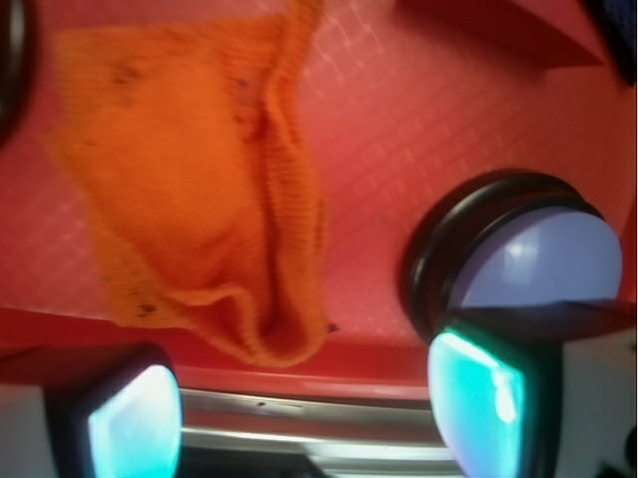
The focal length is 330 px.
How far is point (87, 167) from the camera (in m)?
0.085
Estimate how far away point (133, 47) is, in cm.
8.5
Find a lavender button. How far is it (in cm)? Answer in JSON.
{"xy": [538, 258], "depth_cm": 10.6}
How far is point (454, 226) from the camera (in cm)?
11.9
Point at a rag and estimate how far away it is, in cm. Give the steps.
Pixel: (199, 178)
Edge pixels: (75, 187), (316, 183)
Apparent size = sqrt((316 - 75)^2 + (187 - 183)^2) = 241 px
Real size ≈ 6.5 cm
Distance from the camera = focal length * real size / apparent size = 330 * 6.5 / 241 = 8.9 cm
